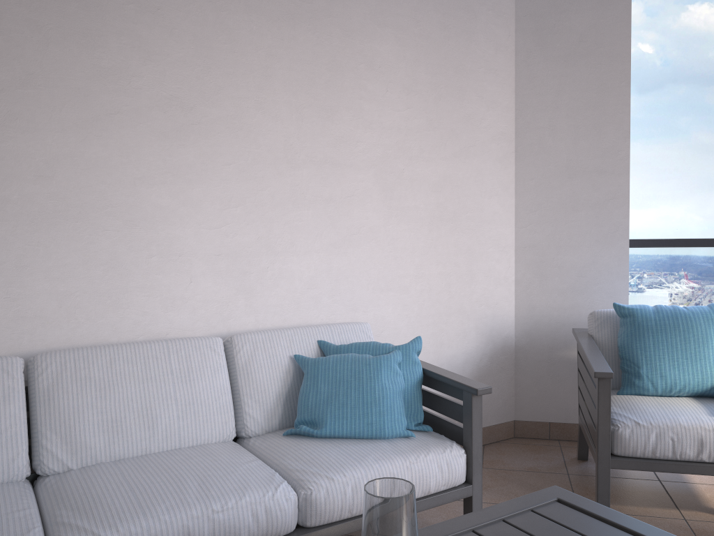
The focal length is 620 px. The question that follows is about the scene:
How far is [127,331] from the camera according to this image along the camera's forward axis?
7.70 ft

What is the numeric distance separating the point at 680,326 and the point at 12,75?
2838 mm

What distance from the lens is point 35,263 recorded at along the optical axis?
2.17 meters

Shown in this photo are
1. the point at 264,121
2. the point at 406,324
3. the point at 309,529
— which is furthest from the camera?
the point at 406,324

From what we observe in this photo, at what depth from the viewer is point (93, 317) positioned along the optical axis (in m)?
2.28

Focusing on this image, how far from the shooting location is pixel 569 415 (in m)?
3.39

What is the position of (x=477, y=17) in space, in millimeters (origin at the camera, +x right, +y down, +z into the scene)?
(625, -1302, 3211)

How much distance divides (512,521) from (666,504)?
153cm

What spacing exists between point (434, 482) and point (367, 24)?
2.01 metres

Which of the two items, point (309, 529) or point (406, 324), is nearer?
point (309, 529)

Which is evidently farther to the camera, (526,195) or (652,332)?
(526,195)

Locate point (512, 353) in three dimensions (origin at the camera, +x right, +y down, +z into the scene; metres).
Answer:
(0.86, 0.47, 3.43)

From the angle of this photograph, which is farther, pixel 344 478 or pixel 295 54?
pixel 295 54

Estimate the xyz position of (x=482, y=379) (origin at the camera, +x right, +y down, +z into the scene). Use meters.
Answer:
(0.67, 0.60, 3.32)

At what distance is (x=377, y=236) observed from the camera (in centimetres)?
293

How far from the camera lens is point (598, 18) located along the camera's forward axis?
326cm

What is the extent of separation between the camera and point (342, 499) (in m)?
1.91

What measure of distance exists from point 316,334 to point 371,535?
5.42 feet

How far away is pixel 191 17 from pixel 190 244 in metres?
0.89

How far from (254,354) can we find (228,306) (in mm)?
282

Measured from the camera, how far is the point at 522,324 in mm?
3425

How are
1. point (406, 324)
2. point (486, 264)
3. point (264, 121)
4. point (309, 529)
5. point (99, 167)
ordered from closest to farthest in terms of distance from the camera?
point (309, 529)
point (99, 167)
point (264, 121)
point (406, 324)
point (486, 264)

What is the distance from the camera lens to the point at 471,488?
2202 mm
